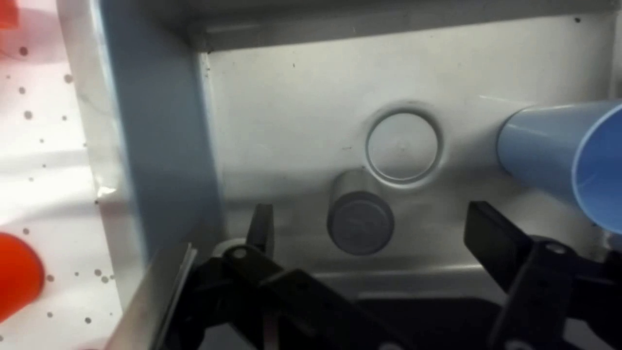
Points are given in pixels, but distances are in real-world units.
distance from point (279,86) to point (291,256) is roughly 93 millimeters
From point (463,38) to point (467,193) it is 78 millimeters.
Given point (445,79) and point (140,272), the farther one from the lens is point (445,79).
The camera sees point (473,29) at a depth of 171 millimeters.
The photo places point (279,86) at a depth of 183 millimeters.
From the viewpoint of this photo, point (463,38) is 172 millimeters away.
